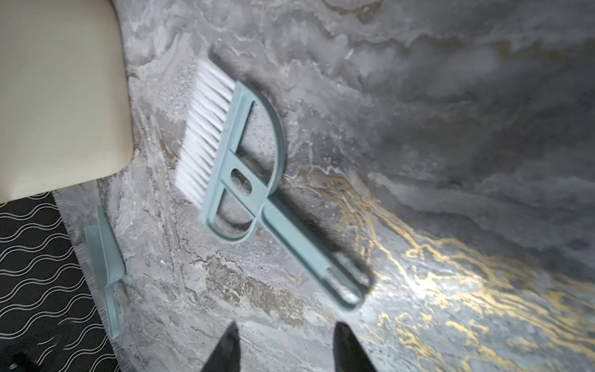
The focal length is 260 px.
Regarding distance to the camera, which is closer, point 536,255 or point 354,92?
point 536,255

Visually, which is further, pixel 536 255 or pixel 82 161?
pixel 82 161

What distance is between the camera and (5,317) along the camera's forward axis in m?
0.56

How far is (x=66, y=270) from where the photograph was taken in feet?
2.18

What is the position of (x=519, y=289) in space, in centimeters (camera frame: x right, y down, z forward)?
(8.4, 3.7, 10.2)

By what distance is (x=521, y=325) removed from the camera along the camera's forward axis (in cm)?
10.4

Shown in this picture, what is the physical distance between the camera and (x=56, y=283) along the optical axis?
64.4cm

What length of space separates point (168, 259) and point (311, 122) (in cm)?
24.8

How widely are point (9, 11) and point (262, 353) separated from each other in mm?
306

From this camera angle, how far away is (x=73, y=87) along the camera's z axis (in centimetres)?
21.6

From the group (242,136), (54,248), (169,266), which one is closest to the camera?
(242,136)

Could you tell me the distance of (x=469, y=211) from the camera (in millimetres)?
106

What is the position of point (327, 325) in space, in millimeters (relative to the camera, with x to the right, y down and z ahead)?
(19, 84, 166)

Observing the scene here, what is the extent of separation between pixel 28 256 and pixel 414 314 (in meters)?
0.89

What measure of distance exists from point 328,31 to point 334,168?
0.06 metres

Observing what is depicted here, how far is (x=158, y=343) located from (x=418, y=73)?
476 millimetres

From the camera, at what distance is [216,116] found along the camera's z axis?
0.609ft

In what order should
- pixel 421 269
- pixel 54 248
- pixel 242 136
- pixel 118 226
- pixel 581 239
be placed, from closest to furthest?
1. pixel 581 239
2. pixel 421 269
3. pixel 242 136
4. pixel 118 226
5. pixel 54 248

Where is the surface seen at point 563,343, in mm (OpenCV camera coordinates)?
(96, 54, 98)

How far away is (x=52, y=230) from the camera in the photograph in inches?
26.30

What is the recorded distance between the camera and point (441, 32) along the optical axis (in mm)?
99

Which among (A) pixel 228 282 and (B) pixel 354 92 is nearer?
(B) pixel 354 92
